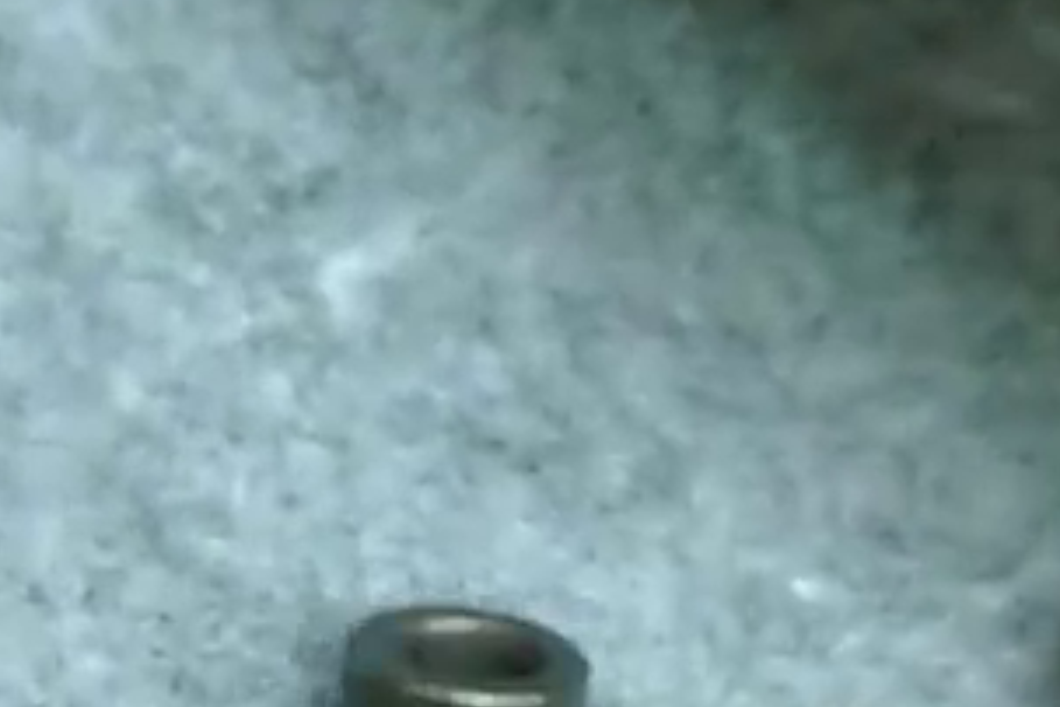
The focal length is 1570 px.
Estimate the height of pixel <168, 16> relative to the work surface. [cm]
0.0cm
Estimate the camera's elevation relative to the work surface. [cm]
11.4cm
